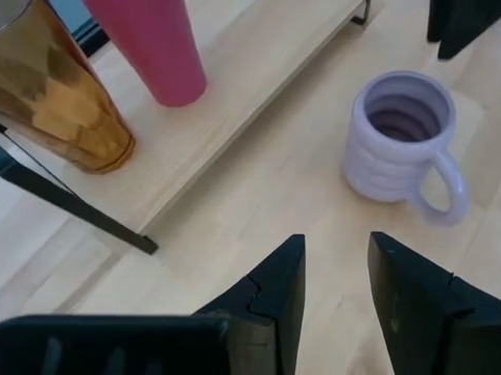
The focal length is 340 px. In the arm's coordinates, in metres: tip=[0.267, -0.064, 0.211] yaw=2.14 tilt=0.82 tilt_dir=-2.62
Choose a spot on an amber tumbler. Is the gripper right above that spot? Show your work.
Amber tumbler: at (29, 81)
Going straight down, the gripper lands at: (299, 322)
Gap right in the picture ≈ -0.178 m
Gap up in the picture ≈ 0.125 m
Picture right, in the arm's axes = (cos(yaw), sin(yaw)) = (cos(2.14), sin(2.14)) = (-0.539, 0.842)
Picture up, in the arm's axes = (-sin(yaw), cos(yaw)) = (-0.842, -0.539)
Move = gap right × picture right + gap up × picture up = -0.178 × (-0.539, 0.842) + 0.125 × (-0.842, -0.539) = (-0.009, -0.217) m
New position = tip + move = (0.267, -0.064) + (-0.009, -0.217) = (0.258, -0.281) m
Length of the move = √((-0.009)² + (-0.217)²) = 0.217 m
Lined up (within 0.02 m)? 0.217 ≥ 0.02, so no
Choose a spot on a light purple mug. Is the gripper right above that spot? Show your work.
Light purple mug: at (403, 121)
Going straight down, the gripper lands at: (299, 322)
Gap right in the picture ≈ 0.096 m
Gap up in the picture ≈ 0.172 m
Picture right, in the arm's axes = (cos(yaw), sin(yaw)) = (cos(2.14), sin(2.14)) = (-0.539, 0.842)
Picture up, in the arm's axes = (-sin(yaw), cos(yaw)) = (-0.842, -0.539)
Move = gap right × picture right + gap up × picture up = 0.096 × (-0.539, 0.842) + 0.172 × (-0.842, -0.539) = (-0.197, -0.012) m
New position = tip + move = (0.267, -0.064) + (-0.197, -0.012) = (0.070, -0.076) m
Length of the move = √((-0.197)² + (-0.012)²) = 0.197 m
Lined up (within 0.02 m)? 0.197 ≥ 0.02, so no
